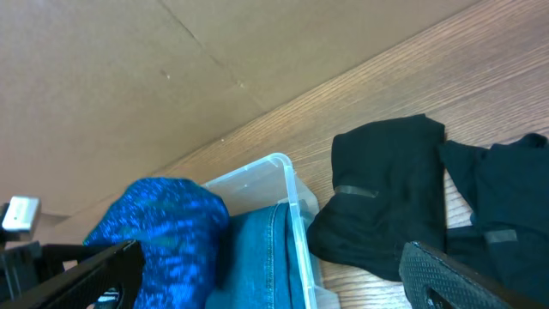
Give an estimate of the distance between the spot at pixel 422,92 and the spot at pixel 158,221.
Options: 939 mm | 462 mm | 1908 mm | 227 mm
462 mm
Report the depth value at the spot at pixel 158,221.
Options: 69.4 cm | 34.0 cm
34.0 cm
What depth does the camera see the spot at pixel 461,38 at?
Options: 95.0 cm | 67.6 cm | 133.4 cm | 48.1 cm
48.1 cm
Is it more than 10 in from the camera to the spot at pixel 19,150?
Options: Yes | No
Yes
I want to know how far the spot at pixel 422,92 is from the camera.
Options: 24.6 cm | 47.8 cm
47.8 cm
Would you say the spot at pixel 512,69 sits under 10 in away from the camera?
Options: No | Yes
No
